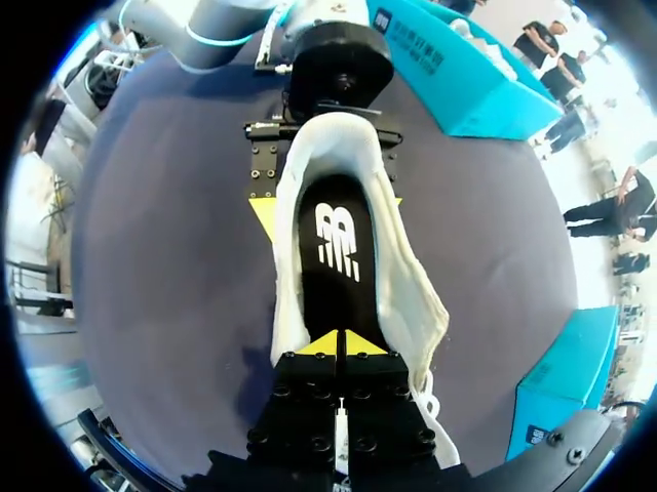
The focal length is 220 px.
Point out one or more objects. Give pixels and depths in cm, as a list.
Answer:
- black insole [334, 247]: 15.5 cm

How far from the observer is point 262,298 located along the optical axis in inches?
7.18

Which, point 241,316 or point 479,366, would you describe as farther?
point 479,366

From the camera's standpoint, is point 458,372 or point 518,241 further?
point 518,241

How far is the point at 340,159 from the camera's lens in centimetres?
11.6

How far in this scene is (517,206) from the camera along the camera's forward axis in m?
0.26

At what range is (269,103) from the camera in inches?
8.65

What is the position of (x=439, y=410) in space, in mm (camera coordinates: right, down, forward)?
(116, 191, 188)

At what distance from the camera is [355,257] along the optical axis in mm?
153

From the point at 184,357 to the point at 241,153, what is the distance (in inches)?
8.94

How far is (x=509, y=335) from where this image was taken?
219 millimetres

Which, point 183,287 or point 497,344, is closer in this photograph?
point 183,287

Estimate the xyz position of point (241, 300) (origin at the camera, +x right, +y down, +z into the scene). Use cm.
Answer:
(-9.2, 4.5, 17.9)

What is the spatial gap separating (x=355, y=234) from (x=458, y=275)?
14.2cm

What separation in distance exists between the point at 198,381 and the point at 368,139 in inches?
10.03

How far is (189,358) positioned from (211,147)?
0.23 m

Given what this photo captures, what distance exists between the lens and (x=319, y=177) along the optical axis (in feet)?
0.47

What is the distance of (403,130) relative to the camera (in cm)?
24.2
